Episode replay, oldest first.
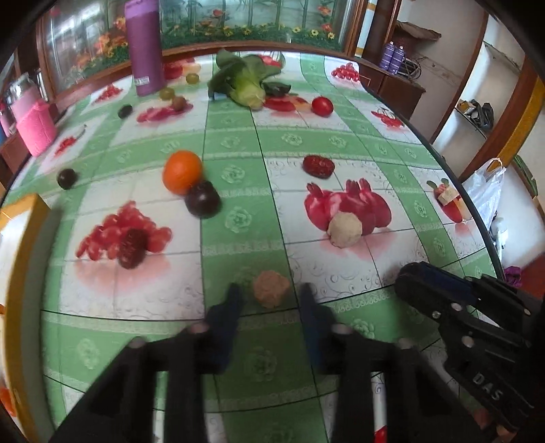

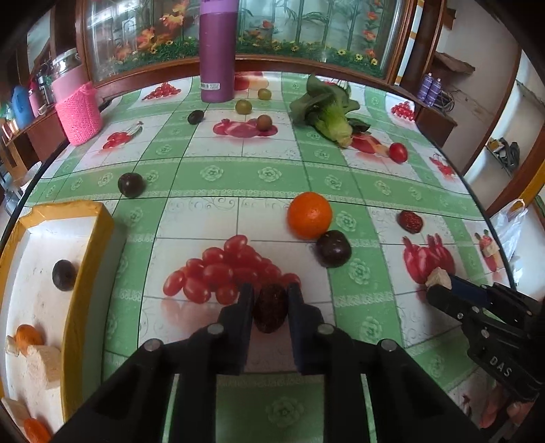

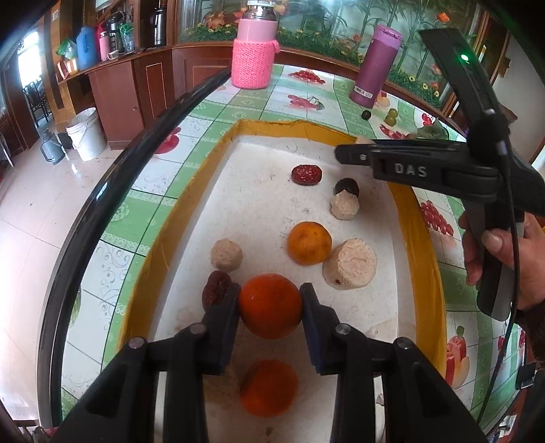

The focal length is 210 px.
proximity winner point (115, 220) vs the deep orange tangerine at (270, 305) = The deep orange tangerine at (270, 305)
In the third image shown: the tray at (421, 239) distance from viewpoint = 14.2 cm
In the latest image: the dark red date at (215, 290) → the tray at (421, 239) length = 16.4 cm
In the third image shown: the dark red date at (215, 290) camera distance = 12.3 cm
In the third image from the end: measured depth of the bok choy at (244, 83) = 22.4 cm
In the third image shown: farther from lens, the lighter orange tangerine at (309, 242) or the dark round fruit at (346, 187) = The dark round fruit
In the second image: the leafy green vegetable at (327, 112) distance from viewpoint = 24.0 cm
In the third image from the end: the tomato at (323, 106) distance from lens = 24.3 cm
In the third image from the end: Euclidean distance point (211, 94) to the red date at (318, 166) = 20.5 cm
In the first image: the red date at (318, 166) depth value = 17.5 cm
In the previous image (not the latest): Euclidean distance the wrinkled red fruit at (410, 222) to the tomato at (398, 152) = 13.7 cm
